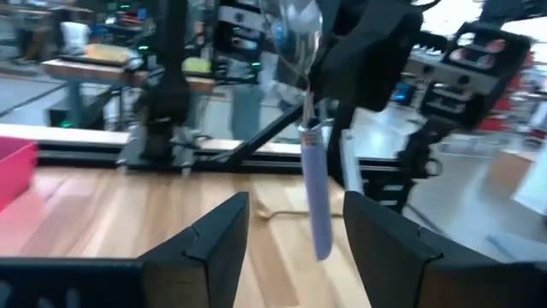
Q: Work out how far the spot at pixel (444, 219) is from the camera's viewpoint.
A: 86.4 inches.
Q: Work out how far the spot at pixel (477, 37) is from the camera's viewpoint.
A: 6.0 inches.
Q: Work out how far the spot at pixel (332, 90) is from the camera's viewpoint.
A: 4.9 inches.
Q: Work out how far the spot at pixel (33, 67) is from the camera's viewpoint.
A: 163.0 inches.
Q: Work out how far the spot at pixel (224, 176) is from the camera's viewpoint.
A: 21.1 inches.
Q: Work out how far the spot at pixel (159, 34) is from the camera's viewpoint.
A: 17.0 inches.
